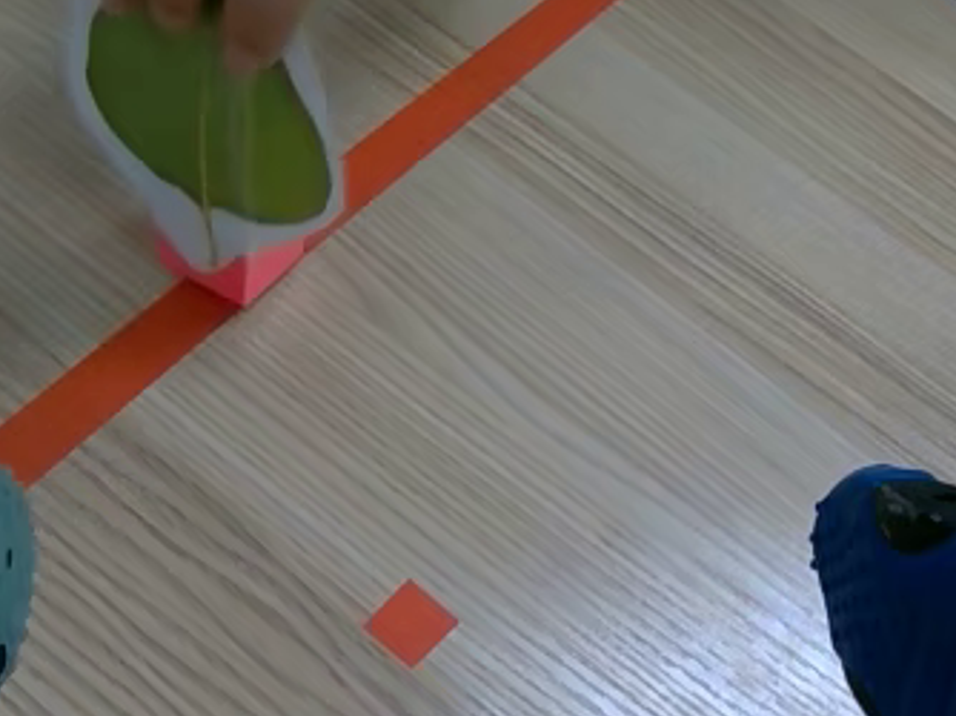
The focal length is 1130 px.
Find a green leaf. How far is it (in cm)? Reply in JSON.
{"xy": [227, 136], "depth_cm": 29.5}
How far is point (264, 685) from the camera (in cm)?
30.0
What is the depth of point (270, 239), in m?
0.32
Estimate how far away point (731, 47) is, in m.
0.46
